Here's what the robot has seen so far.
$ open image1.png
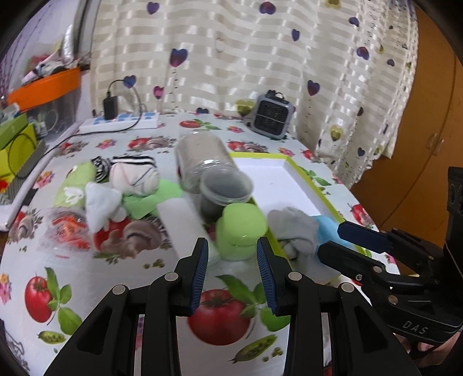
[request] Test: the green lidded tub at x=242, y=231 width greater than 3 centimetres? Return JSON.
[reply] {"value": true}
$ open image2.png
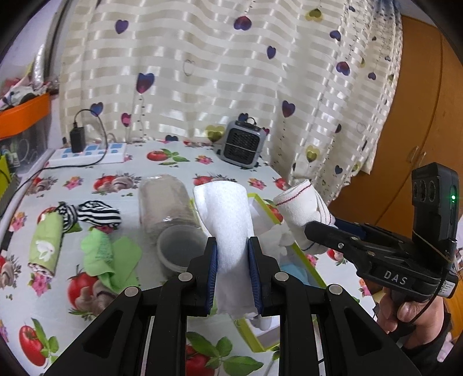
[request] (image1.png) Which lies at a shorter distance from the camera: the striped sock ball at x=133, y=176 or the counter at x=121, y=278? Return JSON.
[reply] {"value": "counter"}
